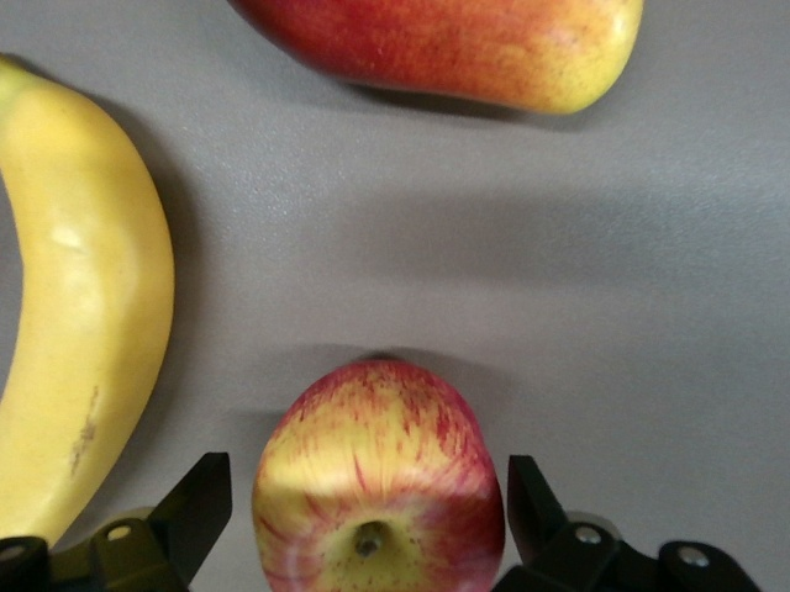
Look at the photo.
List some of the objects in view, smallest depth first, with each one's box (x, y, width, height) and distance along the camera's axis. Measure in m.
- red yellow apple: [252, 360, 253, 232], 0.112 m
- red yellow apple: [231, 0, 412, 113], 0.113 m
- yellow banana: [0, 56, 174, 488], 0.137 m

